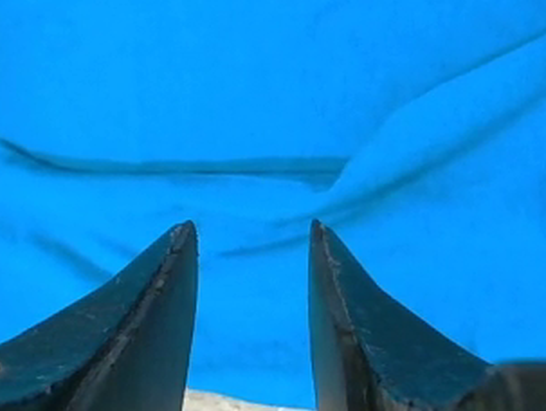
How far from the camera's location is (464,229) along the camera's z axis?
0.265 meters

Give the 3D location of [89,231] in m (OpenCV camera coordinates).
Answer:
(-0.095, 0.013, 0.369)

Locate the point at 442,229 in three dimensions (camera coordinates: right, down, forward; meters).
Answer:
(0.064, 0.009, 0.270)

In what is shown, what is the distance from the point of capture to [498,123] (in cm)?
24.8

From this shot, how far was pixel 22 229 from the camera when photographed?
0.394 m

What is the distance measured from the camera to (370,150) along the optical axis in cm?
27.5

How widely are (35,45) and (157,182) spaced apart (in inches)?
3.93

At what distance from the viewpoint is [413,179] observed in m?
0.271

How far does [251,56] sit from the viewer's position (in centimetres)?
29.4

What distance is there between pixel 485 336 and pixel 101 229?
19.5cm

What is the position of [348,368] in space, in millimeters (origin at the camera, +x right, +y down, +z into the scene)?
(9, 18, 82)

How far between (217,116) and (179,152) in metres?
0.029

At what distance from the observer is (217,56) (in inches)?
11.90

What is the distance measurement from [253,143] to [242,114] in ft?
0.043

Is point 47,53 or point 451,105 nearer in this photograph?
point 451,105

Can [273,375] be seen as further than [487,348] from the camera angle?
Yes

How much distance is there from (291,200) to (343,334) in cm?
21.2

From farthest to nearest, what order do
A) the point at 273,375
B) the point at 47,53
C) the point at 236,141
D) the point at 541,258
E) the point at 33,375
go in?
the point at 47,53 → the point at 273,375 → the point at 236,141 → the point at 541,258 → the point at 33,375

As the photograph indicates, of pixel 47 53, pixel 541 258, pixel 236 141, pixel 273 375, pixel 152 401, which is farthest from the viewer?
pixel 47 53

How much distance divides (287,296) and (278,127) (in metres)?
0.075

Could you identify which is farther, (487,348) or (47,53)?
(47,53)

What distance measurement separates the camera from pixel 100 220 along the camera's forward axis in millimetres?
363

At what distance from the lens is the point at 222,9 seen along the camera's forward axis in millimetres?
295
